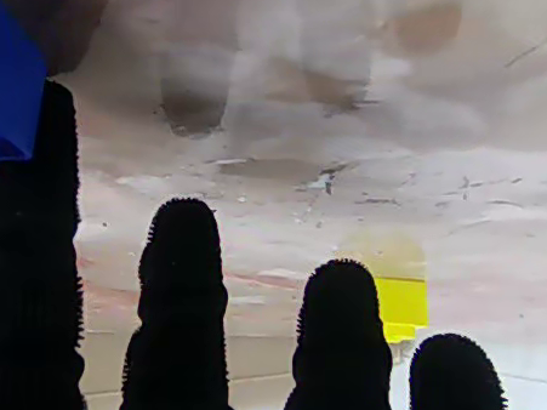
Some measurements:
* **more distant of pixel (164, 121) / pixel (506, 324):** pixel (506, 324)
* **distance camera to pixel (127, 127) (cm):** 14.8
* **sensor-to-pixel (77, 324) distance (cm):** 12.8
* **pixel (254, 343) vs pixel (285, 192) nearer camera:** pixel (285, 192)
* **pixel (164, 94) range from camera (cm):** 13.2
